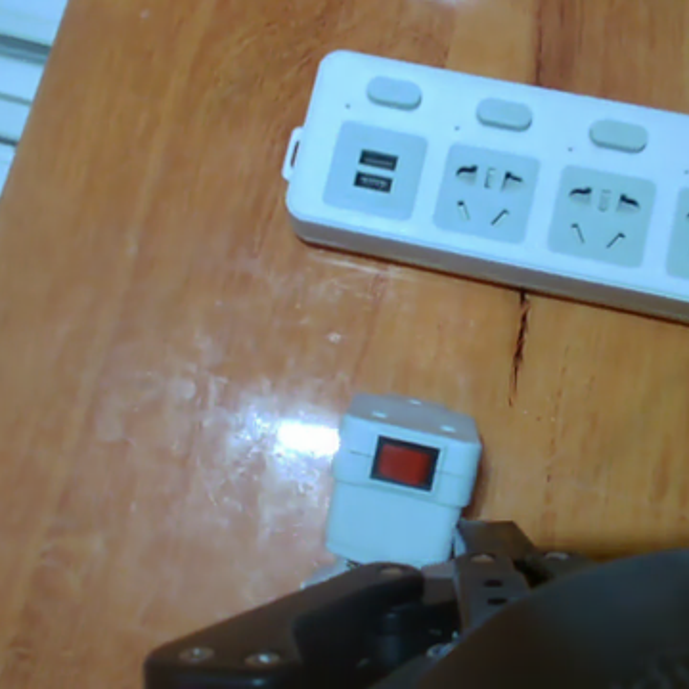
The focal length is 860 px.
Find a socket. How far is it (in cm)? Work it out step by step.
Position in the image: (603, 201)
Edge pixels: (558, 206), (650, 226)
Span in pixels = sqrt((650 - 558)^2 + (226 - 206)^2) = 94 px
Physical span: about 3.3 cm
Distance = focal length * physical span / span in pixels = 860 * 3.3 / 94 = 30.2 cm
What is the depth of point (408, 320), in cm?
34.3
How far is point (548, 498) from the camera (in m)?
0.327
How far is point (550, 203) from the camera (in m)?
0.316
